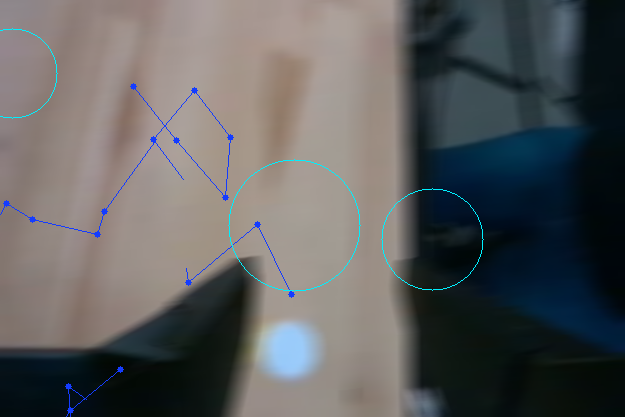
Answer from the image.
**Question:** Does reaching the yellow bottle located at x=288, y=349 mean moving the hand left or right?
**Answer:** left

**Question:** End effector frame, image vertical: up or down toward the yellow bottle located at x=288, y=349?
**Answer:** down

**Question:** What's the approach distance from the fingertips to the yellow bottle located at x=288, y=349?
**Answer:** 105 mm

